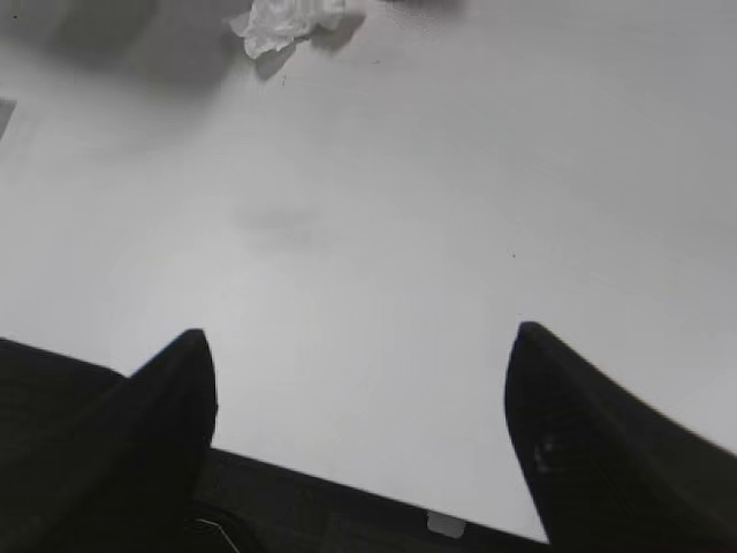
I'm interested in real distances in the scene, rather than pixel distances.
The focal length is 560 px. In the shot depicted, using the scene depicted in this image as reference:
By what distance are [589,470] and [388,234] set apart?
0.901 feet

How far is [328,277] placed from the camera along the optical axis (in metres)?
0.341

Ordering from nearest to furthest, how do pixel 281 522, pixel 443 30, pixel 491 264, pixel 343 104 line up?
1. pixel 491 264
2. pixel 343 104
3. pixel 443 30
4. pixel 281 522

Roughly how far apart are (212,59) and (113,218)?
13.8 cm

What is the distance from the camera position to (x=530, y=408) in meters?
0.108

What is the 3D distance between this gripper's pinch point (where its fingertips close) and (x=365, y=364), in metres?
0.202

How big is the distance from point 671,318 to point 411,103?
0.219m

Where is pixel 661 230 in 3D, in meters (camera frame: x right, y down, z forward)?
(0.188, -0.016, 0.369)

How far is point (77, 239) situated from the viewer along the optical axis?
0.342 meters

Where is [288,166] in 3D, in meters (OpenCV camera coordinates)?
(-0.054, -0.059, 0.372)

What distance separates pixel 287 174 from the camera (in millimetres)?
370

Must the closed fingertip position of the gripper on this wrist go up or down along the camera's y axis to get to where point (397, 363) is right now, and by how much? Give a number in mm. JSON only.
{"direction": "down", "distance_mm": 36}

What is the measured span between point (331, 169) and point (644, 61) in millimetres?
255

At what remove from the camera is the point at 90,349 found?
315mm

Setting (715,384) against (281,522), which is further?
(281,522)

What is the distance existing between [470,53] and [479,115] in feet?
0.187

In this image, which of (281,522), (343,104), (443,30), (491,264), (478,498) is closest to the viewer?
(478,498)

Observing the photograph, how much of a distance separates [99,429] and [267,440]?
9.10 inches

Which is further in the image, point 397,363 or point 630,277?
point 630,277

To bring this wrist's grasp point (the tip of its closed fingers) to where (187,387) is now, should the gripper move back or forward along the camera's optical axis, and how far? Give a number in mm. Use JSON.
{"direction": "back", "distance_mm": 19}

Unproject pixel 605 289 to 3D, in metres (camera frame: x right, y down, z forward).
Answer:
(0.144, 0.021, 0.349)

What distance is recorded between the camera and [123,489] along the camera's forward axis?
0.256 feet

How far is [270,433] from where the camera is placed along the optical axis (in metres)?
0.301

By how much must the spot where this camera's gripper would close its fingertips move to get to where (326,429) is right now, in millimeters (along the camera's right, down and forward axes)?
(-23, 68, 183)

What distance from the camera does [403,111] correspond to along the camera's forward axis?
39.7 cm

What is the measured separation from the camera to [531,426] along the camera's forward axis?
108 mm
